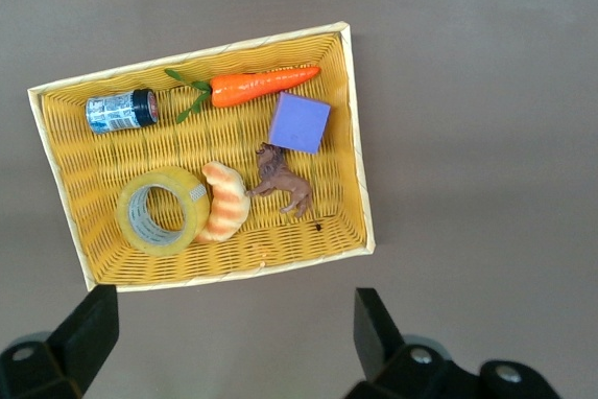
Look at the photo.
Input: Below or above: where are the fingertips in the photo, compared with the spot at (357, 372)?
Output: In the photo, the fingertips are above the spot at (357, 372).
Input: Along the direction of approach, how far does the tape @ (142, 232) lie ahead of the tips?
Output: Around 14.3 in to go.
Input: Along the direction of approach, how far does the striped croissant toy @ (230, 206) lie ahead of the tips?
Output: Around 14.4 in to go.
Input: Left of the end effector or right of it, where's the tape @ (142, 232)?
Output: Left, as far as I can tell.
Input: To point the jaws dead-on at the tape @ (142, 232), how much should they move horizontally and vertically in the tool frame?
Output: The gripper should go 5.9 in left and 3.6 in down.
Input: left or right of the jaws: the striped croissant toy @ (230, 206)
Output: Easy: left.
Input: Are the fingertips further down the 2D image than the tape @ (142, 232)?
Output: Yes.
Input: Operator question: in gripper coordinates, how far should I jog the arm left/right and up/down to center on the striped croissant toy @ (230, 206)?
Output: Shift 1.3 in left and 2.3 in down.
